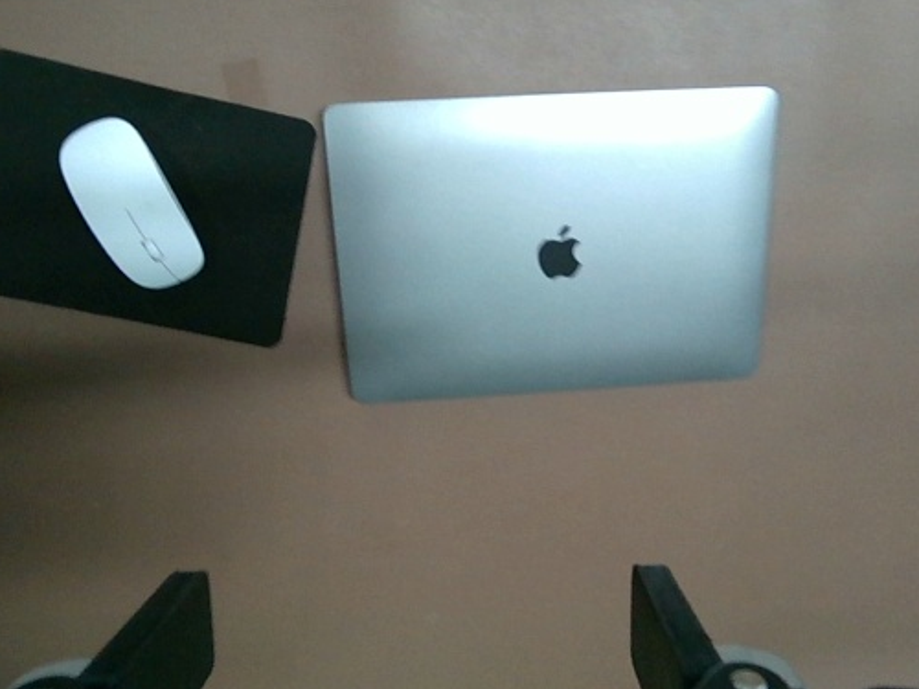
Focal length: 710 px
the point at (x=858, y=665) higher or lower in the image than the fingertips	Lower.
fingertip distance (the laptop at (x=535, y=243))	0.35 m.
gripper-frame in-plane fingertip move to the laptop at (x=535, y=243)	Right 0.05 m; up 0.08 m.
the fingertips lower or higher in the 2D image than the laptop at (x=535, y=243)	Lower.
